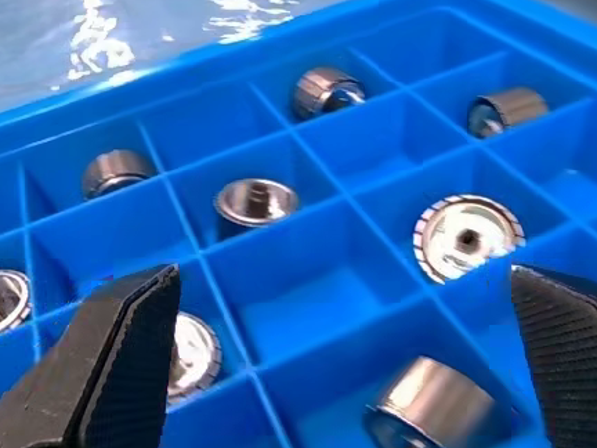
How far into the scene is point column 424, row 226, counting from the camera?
The range from the camera to point column 424, row 226 is 189 mm.
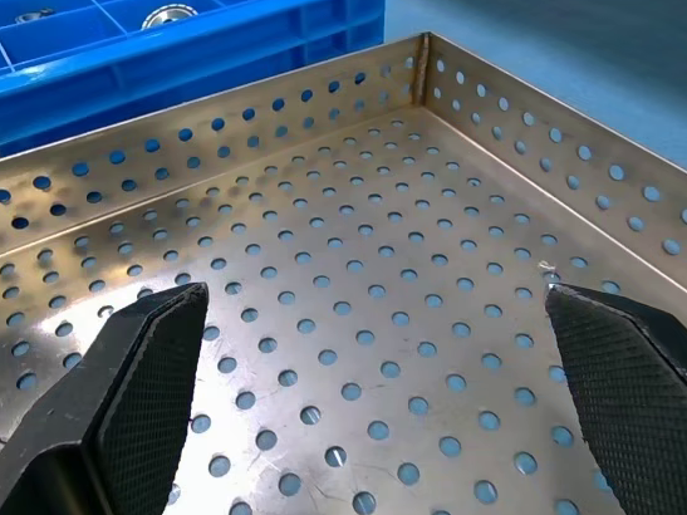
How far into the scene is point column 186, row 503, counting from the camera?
The range from the camera to point column 186, row 503 is 137 mm.
